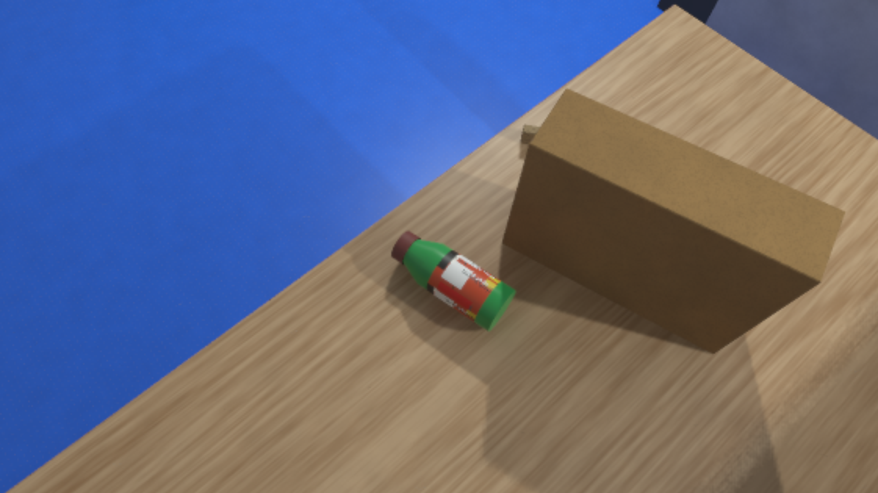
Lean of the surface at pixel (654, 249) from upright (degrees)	0 deg
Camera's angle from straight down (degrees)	28 deg
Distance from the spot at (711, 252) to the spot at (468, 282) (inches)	7.5 inches
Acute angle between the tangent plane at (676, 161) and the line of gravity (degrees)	90 deg
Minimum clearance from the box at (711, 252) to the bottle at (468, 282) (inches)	1.8 inches
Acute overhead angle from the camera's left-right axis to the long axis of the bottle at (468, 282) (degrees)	36 deg
